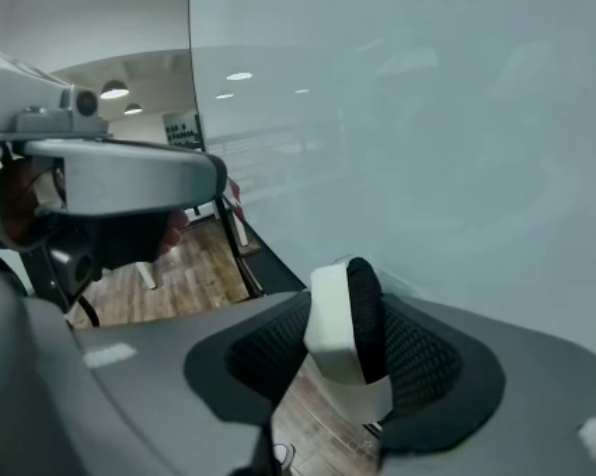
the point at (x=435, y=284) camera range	105 mm
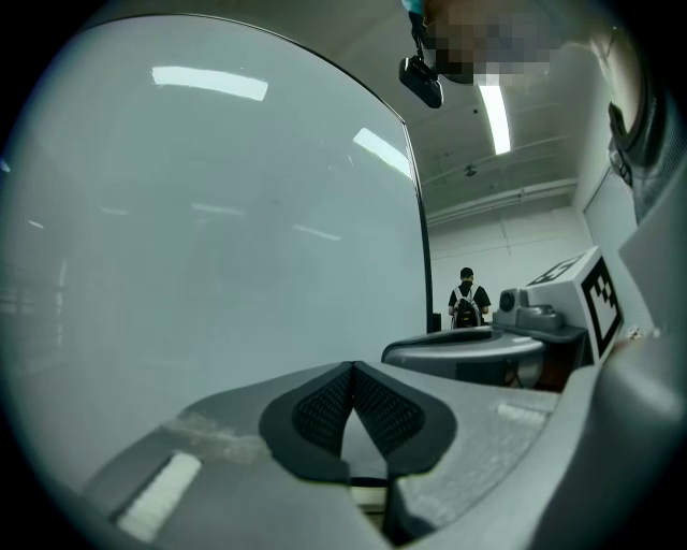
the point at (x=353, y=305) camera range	174 mm
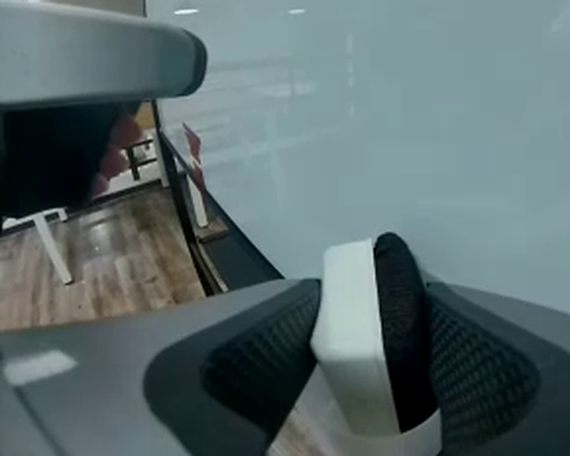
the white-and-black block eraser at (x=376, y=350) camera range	99 mm
